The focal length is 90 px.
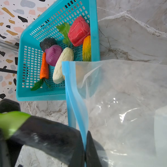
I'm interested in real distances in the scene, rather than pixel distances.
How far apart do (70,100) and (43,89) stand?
342mm

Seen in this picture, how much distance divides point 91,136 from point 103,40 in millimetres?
269

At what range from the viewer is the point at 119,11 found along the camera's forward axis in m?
0.266

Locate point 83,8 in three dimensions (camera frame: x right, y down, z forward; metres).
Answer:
(-0.001, -0.202, 0.269)

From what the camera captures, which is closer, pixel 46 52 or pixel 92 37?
pixel 92 37

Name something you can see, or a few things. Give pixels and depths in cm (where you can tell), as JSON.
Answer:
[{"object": "basket", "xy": [43, 96], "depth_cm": 26.9}, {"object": "zipper", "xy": [73, 93]}, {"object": "zip-top bag", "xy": [141, 101]}]

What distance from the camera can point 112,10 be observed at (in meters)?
0.279

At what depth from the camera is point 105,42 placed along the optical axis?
282mm

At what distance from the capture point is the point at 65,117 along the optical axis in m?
0.349

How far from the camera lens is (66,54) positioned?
0.312 metres

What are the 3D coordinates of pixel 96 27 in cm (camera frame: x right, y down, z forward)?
(2.5, -10.4, 18.2)

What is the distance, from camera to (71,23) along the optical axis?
12.56 inches

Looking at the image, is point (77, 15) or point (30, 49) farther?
point (30, 49)

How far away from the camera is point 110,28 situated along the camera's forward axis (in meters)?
0.277

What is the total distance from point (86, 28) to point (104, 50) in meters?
0.078

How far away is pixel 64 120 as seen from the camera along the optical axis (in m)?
0.349

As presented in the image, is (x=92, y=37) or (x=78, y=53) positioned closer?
(x=92, y=37)
